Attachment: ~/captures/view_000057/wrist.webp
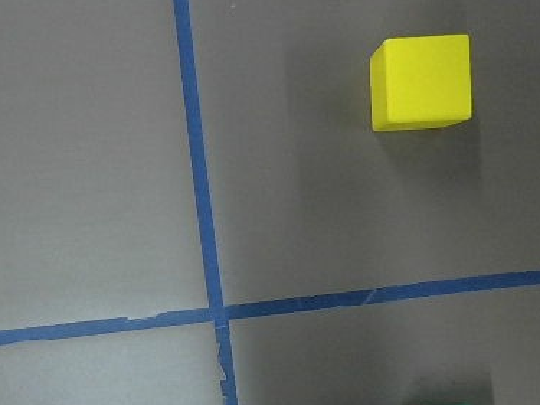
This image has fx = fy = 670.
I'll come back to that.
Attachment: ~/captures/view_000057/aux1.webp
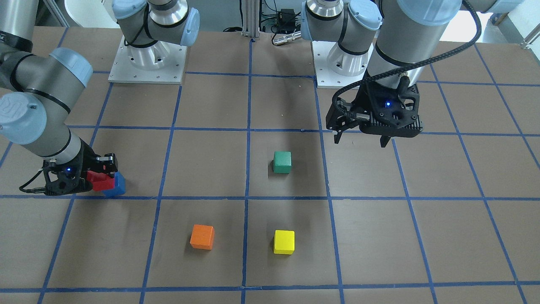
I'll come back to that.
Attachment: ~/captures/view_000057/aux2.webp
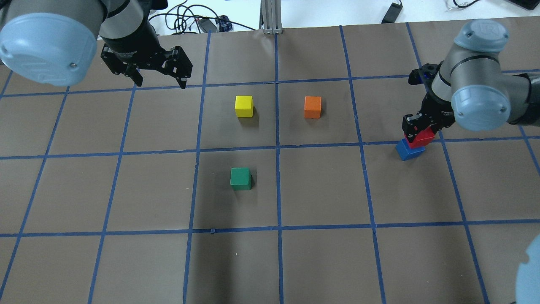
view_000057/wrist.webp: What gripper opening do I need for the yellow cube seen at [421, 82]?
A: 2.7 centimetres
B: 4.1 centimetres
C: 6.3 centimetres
C: 6.3 centimetres
